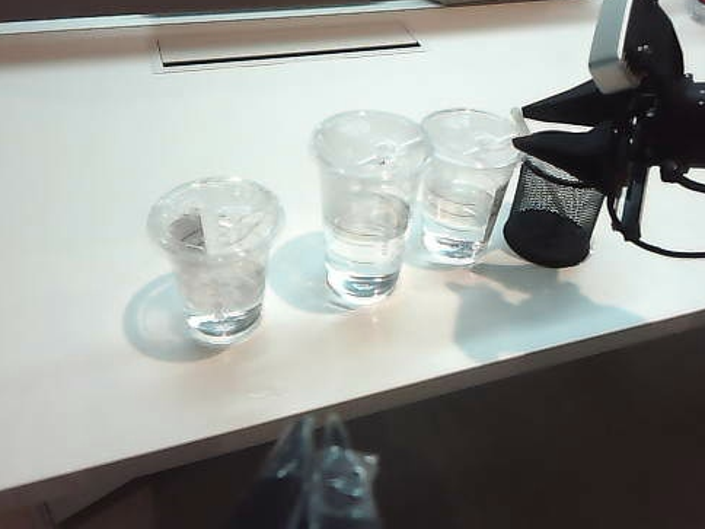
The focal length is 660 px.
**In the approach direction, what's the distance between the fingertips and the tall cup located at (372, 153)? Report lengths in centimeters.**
37.8cm

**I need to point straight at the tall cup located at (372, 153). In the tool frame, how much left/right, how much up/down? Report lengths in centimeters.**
left 0.2cm and down 14.3cm

